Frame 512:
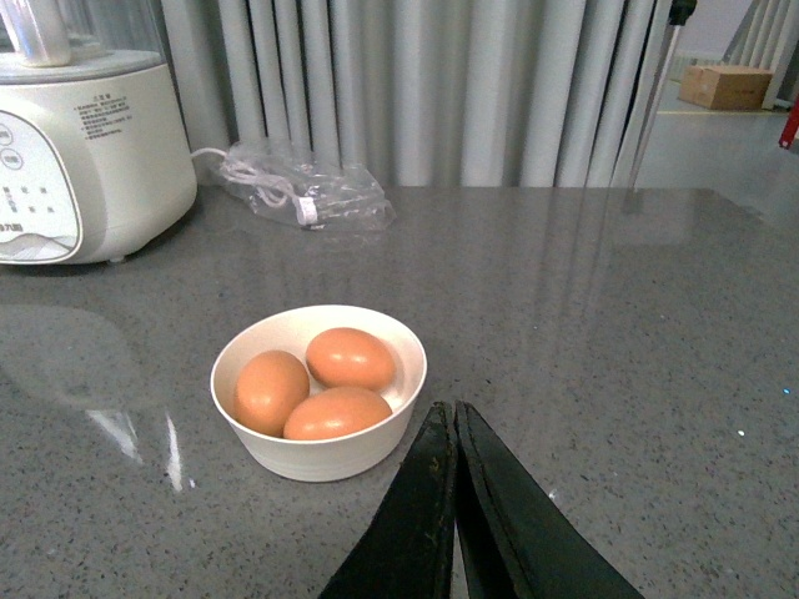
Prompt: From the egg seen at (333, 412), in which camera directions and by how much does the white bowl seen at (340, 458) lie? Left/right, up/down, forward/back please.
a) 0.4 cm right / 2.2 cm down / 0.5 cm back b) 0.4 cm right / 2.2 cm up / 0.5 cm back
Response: a)

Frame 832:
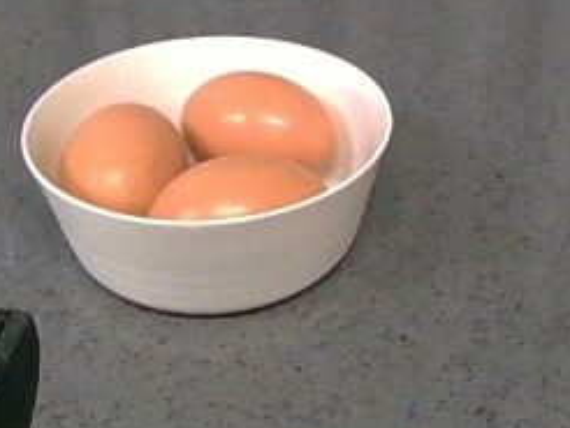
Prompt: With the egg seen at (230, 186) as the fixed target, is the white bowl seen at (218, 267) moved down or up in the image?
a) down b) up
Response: b)

